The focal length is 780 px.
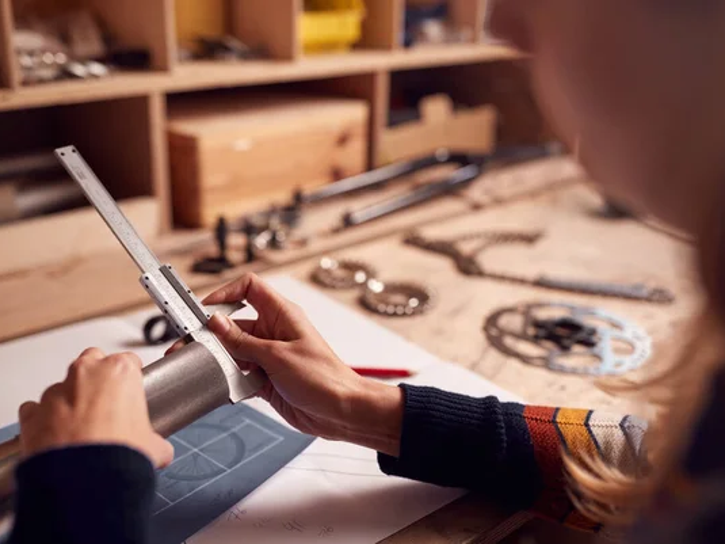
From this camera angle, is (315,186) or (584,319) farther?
(315,186)

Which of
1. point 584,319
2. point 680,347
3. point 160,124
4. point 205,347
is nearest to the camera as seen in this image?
point 680,347

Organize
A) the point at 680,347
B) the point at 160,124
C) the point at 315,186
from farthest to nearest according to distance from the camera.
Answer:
the point at 315,186 > the point at 160,124 > the point at 680,347

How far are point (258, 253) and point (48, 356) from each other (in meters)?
0.37

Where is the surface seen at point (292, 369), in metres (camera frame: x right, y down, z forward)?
(-0.06, 0.09, 0.68)

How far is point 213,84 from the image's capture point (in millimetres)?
1199

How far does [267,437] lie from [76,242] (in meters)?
0.54

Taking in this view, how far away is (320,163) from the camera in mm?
1421

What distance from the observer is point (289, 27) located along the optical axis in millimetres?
1337

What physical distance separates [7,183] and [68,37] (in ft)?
0.81

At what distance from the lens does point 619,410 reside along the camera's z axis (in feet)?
2.56

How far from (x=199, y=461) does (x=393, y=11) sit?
1.09 meters

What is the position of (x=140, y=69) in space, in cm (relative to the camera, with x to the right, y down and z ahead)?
(-34, -31, 119)

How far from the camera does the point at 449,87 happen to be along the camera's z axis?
200cm

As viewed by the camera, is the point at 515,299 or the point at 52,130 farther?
the point at 52,130

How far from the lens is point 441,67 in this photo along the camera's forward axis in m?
2.01

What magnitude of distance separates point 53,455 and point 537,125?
161 centimetres

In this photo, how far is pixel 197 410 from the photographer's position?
61 centimetres

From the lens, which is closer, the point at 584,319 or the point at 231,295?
the point at 231,295

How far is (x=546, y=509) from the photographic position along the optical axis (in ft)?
2.16

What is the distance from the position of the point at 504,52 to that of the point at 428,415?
1292 mm

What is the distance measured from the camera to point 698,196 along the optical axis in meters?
0.39

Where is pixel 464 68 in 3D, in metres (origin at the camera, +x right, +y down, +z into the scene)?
(0.26, -0.51, 1.97)
